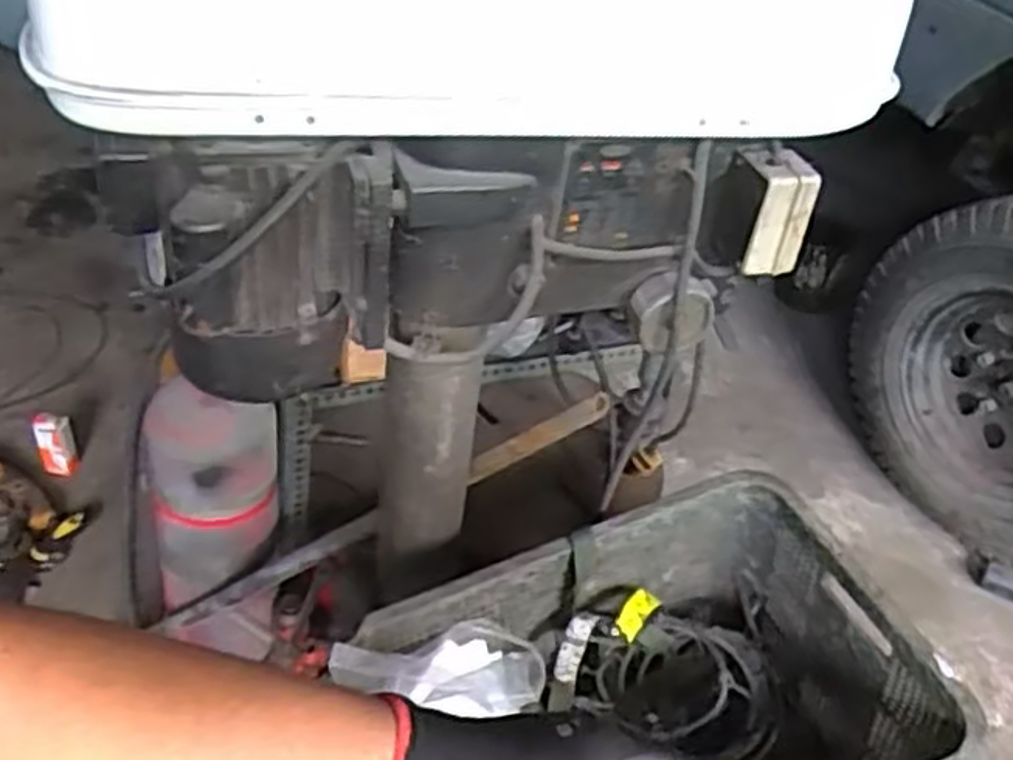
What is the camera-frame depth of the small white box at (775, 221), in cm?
88.5
